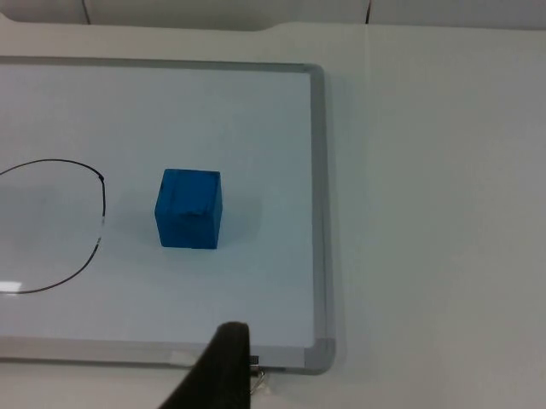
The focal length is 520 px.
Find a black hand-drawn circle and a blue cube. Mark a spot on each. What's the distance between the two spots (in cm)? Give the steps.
Black hand-drawn circle: at (65, 161), depth: about 53.4 cm
Blue cube: at (188, 206), depth: about 42.7 cm
Difference across the image: about 15.1 cm
Depth difference = 53.4 - 42.7 = 10.7 cm
Distance = sqrt(difference across the image^2 + depth difference^2) = sqrt(15.1^2 + 10.7^2) = 18.5 cm
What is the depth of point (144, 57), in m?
0.66
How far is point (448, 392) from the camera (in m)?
0.39
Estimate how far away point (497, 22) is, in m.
0.72
